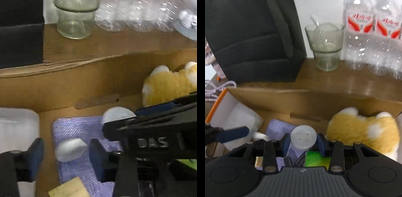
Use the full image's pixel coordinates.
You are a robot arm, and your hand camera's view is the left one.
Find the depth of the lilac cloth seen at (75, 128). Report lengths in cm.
21.0

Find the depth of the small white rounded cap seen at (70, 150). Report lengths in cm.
18.4

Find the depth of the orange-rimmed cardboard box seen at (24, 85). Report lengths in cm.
18.2

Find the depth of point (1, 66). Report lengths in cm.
25.7

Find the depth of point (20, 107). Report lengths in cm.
20.1

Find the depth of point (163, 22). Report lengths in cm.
41.2

